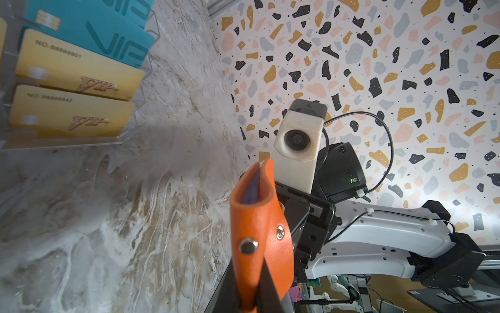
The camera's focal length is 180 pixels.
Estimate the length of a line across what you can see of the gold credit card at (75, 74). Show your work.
Physical size ≈ 3.6 cm
Edges: (70, 91), (85, 49)
Size in the image = √((85 - 70)² + (91 - 49)²) = 45 px
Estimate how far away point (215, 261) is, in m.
0.34
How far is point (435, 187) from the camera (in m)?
0.61
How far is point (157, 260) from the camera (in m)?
0.23
